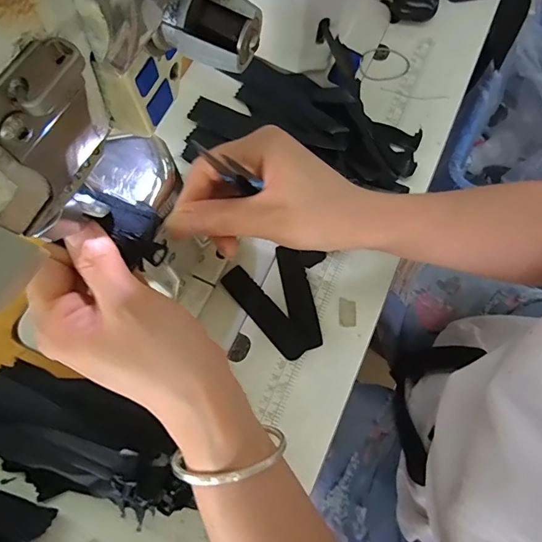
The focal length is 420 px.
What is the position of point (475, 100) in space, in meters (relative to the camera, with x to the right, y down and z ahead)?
(0.336, -0.281, 0.631)

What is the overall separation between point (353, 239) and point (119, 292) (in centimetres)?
13.0

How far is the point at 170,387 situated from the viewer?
214 mm

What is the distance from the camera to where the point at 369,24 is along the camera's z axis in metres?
0.47

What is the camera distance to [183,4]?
4.20 inches

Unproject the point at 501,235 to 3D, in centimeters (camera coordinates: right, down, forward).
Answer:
(17.9, -2.7, 30.5)

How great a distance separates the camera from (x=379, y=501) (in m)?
0.48

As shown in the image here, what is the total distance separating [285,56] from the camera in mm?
426

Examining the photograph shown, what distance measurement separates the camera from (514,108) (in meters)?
0.85

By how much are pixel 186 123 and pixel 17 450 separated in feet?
1.04

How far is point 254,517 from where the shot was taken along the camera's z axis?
0.24m

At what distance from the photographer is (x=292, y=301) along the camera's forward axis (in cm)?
40.3

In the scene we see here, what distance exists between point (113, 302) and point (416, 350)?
0.44 metres

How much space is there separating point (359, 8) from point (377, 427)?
1.687 feet

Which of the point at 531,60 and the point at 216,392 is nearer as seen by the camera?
the point at 216,392

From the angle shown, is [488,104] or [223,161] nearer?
[223,161]

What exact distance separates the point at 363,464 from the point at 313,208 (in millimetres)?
387

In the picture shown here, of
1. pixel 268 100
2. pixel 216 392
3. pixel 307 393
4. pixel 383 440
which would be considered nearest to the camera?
pixel 216 392

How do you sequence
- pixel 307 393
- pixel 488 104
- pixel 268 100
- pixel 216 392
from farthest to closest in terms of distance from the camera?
pixel 488 104
pixel 268 100
pixel 307 393
pixel 216 392

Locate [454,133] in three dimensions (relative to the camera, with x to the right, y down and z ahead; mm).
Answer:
(283, -211, 599)

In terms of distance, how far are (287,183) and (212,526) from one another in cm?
18.7

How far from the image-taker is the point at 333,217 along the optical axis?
0.24m

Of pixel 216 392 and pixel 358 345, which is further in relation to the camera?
pixel 358 345
